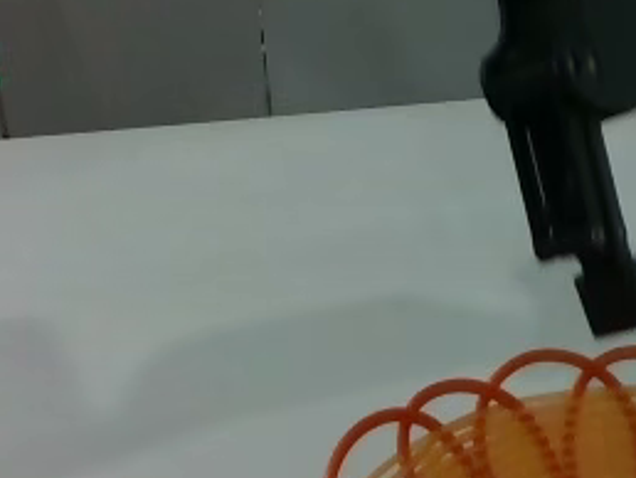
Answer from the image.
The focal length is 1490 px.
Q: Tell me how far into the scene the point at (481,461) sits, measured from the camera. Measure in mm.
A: About 424 mm from the camera.
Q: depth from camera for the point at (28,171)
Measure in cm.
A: That's 71.4 cm.
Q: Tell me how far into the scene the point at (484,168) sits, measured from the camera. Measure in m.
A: The depth is 0.700 m.
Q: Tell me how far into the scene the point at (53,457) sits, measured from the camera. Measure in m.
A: 0.489 m from the camera.
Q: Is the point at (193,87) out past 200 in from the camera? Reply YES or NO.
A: NO
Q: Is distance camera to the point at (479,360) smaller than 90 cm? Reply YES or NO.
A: YES
